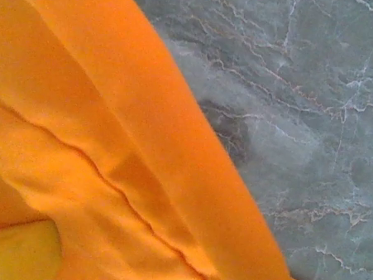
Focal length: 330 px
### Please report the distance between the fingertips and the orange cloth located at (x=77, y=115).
approx 5.1 centimetres

